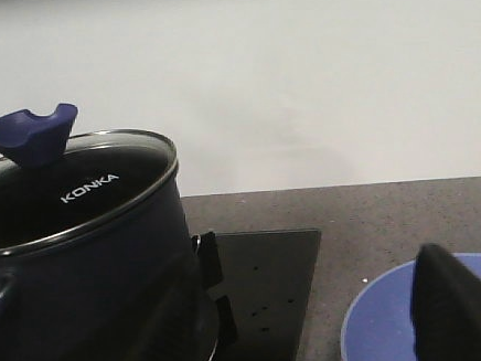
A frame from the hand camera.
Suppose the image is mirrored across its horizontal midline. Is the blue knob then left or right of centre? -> Left.
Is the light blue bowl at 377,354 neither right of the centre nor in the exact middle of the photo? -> No.
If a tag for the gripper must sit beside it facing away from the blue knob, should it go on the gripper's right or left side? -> Right.
